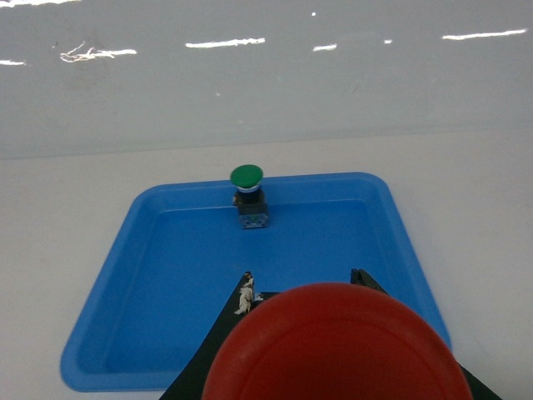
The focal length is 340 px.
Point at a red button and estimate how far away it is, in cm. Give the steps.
Position in the image: (337, 346)
Endpoints: (224, 341), (443, 341)
Size in pixels = 443 - 224 = 219 px
Actual size ≈ 4.4 cm
Depth = focal length × actual size / size in pixels = 340 × 4.4 / 219 = 6.8 cm
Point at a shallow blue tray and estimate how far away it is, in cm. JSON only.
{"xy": [126, 292], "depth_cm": 35.7}
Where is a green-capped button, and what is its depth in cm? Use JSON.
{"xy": [250, 194], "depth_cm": 37.6}
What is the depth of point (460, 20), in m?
0.50
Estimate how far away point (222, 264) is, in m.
0.38
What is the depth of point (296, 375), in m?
0.06
